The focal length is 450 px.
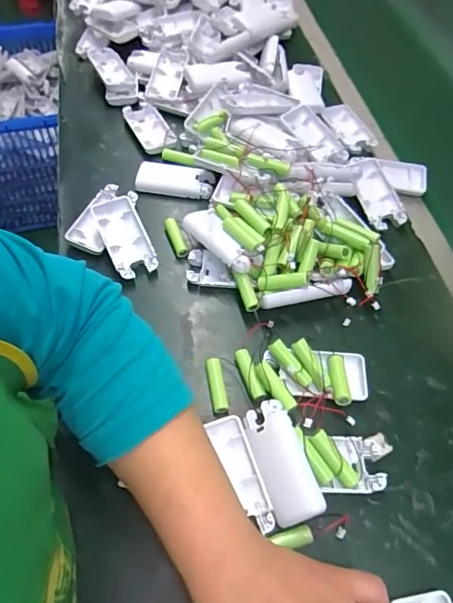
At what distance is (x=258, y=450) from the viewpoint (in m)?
0.371

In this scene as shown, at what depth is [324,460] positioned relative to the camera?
371mm

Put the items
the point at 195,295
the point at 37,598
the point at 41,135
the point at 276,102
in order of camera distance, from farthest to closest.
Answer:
1. the point at 41,135
2. the point at 276,102
3. the point at 195,295
4. the point at 37,598

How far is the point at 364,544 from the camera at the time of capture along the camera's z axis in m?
0.354

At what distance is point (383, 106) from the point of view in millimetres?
924

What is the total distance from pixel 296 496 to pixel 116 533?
143 millimetres

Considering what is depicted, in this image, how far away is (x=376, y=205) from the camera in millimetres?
544

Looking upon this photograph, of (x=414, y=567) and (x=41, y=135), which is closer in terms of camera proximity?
(x=414, y=567)

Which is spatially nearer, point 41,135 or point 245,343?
point 245,343

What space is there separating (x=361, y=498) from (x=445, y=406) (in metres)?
0.122

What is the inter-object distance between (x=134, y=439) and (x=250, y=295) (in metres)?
0.193

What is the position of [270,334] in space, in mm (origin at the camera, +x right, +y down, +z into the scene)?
(46, 34, 460)

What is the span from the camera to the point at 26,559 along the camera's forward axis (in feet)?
0.780

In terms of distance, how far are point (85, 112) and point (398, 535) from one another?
634mm

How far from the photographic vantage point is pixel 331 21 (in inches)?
39.25

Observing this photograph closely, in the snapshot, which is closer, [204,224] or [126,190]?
[204,224]

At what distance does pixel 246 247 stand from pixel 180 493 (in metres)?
0.250

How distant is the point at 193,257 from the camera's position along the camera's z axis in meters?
0.489

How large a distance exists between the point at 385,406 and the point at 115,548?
260mm

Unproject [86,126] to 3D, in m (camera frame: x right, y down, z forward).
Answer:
(-0.193, -0.242, 0.620)

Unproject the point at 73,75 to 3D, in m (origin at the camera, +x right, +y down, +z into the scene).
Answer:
(-0.235, -0.346, 0.686)

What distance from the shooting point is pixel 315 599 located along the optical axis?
0.889ft

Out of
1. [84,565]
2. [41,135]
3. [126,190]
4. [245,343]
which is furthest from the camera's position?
[41,135]
